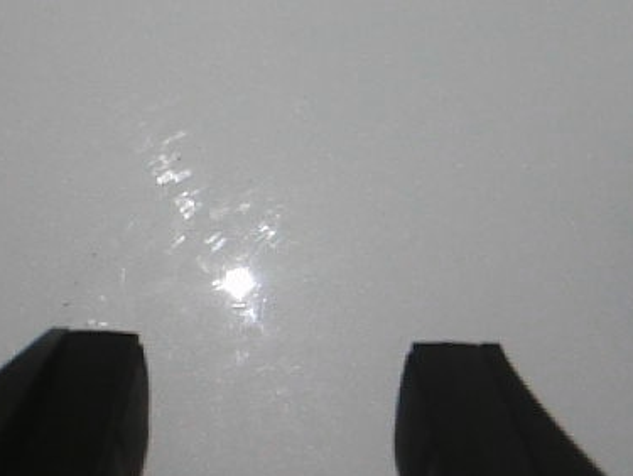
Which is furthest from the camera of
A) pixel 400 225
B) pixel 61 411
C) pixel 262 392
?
pixel 400 225

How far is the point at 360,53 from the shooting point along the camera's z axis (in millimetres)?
476

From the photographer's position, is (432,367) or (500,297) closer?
(432,367)

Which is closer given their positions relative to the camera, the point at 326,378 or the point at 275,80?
the point at 326,378

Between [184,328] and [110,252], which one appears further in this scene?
[110,252]

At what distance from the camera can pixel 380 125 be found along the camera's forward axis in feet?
1.466

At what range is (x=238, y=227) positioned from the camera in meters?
0.418

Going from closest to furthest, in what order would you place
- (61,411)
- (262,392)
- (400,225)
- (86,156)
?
1. (61,411)
2. (262,392)
3. (400,225)
4. (86,156)

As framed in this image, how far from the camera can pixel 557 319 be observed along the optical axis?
37.8cm

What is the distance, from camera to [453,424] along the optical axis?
0.318ft

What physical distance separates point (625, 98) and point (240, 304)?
9.02 inches

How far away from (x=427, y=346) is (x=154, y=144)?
0.360 m

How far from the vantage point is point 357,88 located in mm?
462

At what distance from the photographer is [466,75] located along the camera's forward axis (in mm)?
461

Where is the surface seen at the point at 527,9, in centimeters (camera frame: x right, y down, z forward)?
(12.2, -13.3, 48.4)

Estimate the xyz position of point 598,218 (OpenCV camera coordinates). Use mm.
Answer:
(134, -10, 404)

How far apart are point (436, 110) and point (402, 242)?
0.086 m

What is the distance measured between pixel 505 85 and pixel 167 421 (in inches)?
9.88

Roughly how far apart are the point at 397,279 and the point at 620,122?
14.8cm

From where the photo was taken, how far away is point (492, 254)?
15.69 inches

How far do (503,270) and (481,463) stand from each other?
311 millimetres

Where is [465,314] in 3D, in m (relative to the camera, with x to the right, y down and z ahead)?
(0.067, 0.035, 0.383)

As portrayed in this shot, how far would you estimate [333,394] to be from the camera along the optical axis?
0.366 metres
